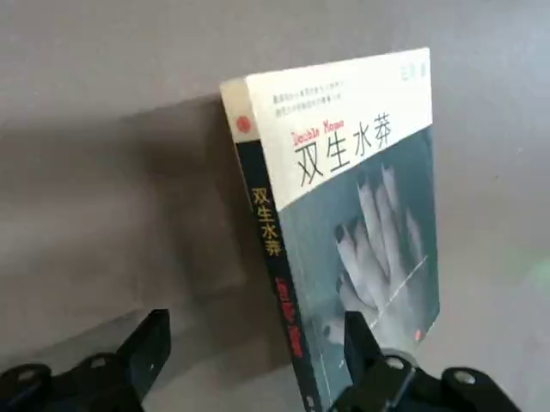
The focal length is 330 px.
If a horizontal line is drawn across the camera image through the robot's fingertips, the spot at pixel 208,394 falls below it.
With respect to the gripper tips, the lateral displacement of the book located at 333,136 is 0.034 meters right.
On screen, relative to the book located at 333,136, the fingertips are lower.
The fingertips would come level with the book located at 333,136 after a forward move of 0.008 meters.
